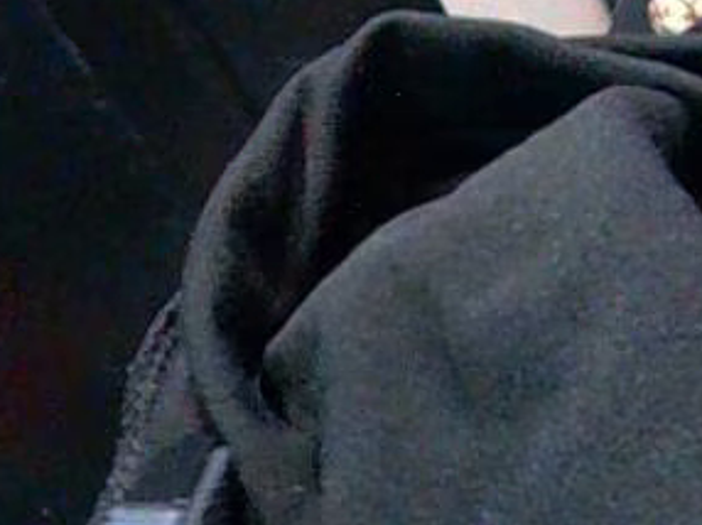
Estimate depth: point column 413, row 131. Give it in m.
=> 0.128 m
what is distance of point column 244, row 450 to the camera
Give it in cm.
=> 9.8 cm
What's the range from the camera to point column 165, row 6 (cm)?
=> 33.4 cm
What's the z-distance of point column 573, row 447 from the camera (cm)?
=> 7.9 cm
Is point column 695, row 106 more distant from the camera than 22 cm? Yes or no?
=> no
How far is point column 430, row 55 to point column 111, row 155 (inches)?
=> 8.8 in
